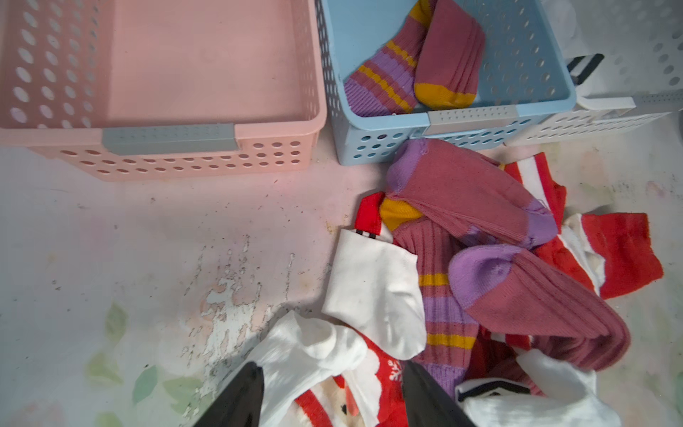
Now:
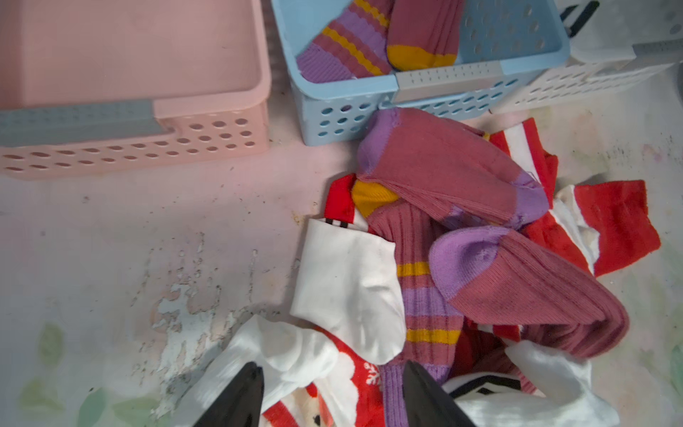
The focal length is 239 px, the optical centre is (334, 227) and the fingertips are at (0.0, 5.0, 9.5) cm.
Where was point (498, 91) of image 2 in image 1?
[513, 128]
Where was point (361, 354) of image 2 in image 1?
[387, 351]
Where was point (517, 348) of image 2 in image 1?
[527, 355]
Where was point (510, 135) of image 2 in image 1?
[522, 166]
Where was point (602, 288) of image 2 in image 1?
[605, 306]
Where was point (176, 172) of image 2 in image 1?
[228, 181]
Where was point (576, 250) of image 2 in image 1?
[583, 273]
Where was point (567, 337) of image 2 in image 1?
[574, 350]
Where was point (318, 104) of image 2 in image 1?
[360, 132]
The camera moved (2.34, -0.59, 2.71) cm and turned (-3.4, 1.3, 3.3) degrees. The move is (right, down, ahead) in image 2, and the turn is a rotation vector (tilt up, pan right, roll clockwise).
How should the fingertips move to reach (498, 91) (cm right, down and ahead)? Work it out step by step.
In image 1: (513, 128)
Lens distortion: small, but non-square pixels can throw off triangulation
Estimated depth ≈ 20.2 cm
Right of the camera ≈ 13.9 cm
Down from the camera ≈ -10.8 cm
From the fingertips = (right, down, depth) - fingertips = (13.9, -10.8, 20.2) - (0.0, 5.0, 9.5) = (13.9, -15.8, 10.7) cm
Would the fingertips close on that exact spot? no
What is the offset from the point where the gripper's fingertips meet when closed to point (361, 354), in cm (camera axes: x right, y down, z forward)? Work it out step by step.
In image 1: (387, 351)
Lens distortion: small
With the camera's turn undone = (387, 351) rotated by (3.4, -1.3, -3.3) degrees = (386, 330)
Disparity in x = 386 - 361 = 25 px
Pixels from centre = 386 - 334 = 52 px
Depth = (focal length * move right - pixels from centre * move ahead) / disparity = (239 * 2.34 - 52 * 2.71) / 25 = (559.26 - 140.92) / 25 = 418.34 / 25 = 16.7 cm
Right of the camera ≈ 1.9 cm
Down from the camera ≈ 8.3 cm
From the fingertips = (right, down, depth) - fingertips = (1.9, 8.3, 16.7) - (0.0, 5.0, 9.5) = (1.9, 3.3, 7.2) cm
Would the fingertips close on that exact spot? no
